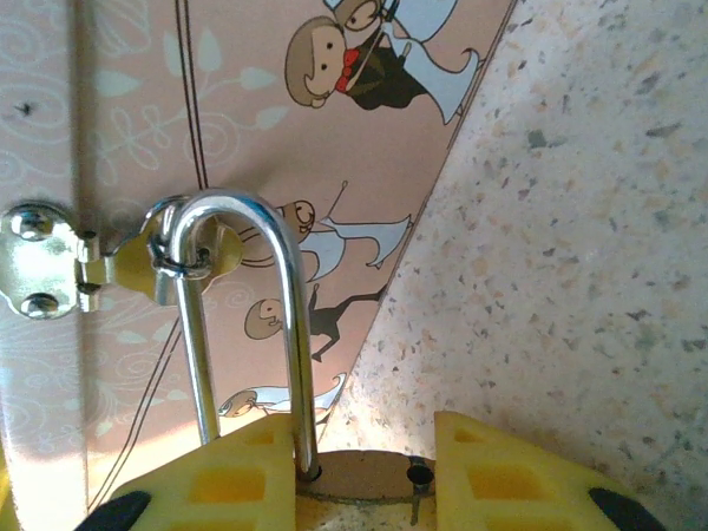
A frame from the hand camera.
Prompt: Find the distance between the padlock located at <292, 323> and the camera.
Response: Somewhere near 8 cm.

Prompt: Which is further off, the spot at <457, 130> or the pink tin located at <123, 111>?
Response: The spot at <457, 130> is farther.

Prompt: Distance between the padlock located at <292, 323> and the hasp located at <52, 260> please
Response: 4 cm

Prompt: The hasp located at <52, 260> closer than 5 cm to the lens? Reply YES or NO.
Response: NO.

